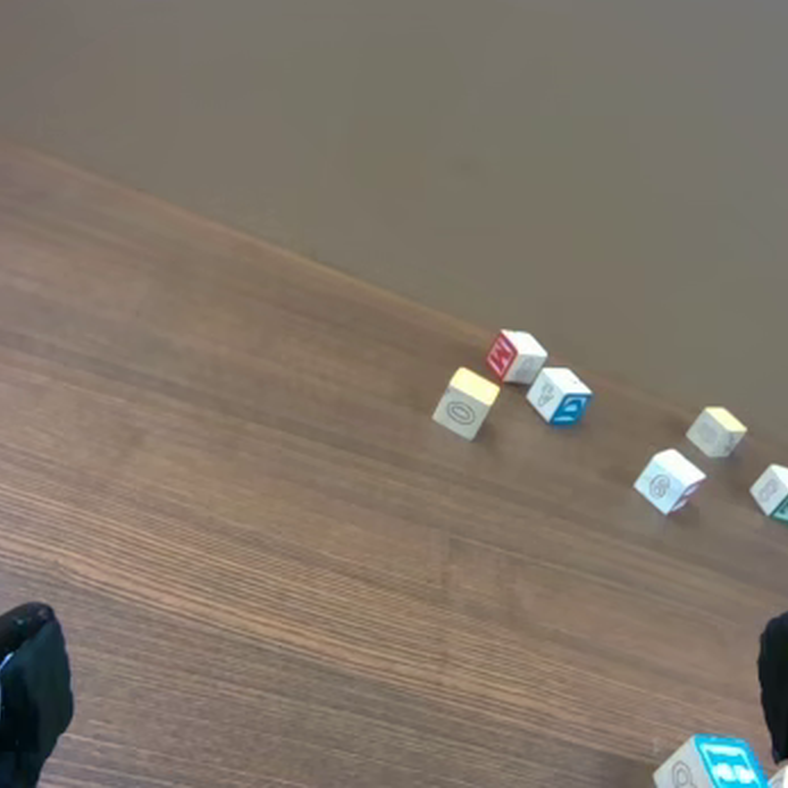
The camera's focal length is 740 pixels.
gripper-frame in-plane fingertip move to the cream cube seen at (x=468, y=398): right by 2.4 cm, down by 14.4 cm
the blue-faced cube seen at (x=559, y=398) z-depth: 53.3 cm
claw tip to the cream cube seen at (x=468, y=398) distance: 37.5 cm
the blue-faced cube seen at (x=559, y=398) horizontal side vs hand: right
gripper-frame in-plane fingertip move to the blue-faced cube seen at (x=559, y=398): right by 9.3 cm, down by 17.3 cm
